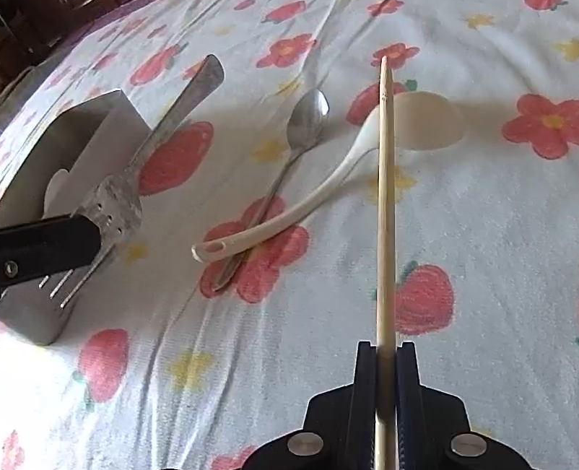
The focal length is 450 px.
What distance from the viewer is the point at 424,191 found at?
0.720 ft

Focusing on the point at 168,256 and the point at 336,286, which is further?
the point at 168,256

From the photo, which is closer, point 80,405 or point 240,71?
point 80,405

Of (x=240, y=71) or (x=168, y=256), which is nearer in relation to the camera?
(x=168, y=256)

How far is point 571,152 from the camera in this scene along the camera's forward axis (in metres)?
0.19

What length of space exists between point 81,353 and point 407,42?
12.59 inches

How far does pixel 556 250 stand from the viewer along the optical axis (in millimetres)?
169

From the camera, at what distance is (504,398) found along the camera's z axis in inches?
5.71

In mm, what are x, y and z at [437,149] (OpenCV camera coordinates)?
(80, -48, 232)

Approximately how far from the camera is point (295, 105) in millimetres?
301

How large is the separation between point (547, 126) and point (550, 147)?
0.02m

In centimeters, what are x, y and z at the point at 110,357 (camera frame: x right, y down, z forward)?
(-11.1, 7.1, 24.6)

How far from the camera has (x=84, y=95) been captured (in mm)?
569

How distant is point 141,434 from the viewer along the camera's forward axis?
206 millimetres

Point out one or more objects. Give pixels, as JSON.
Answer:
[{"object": "wooden chopstick", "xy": [383, 209]}]

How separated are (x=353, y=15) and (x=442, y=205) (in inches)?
9.96

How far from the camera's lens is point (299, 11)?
426mm

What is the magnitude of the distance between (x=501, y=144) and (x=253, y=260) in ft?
0.49
